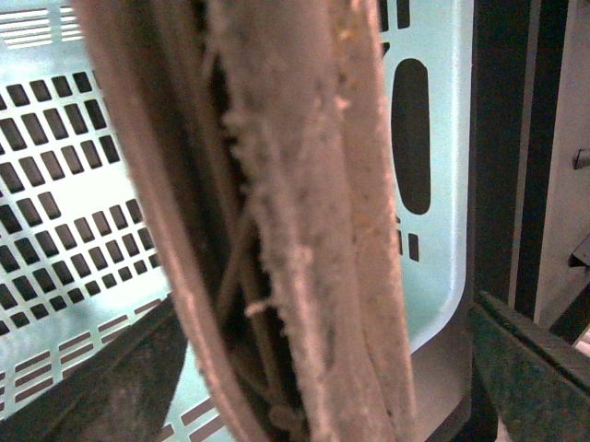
Who's farther from the camera here, the surface at (489, 369) or the surface at (423, 279)?
The surface at (423, 279), by depth.

Less than 8 inches between the lens and the surface at (15, 234)?
No

Which one is more in the foreground, the surface at (500, 395) or the surface at (113, 252)?
The closer one is the surface at (500, 395).

What's the distance from my viewpoint to the surface at (145, 291) in inches? A rough figure will do.
About 13 inches from the camera.

Taking 20 inches as the threshold, is the surface at (45, 139) beyond it from the camera?
No

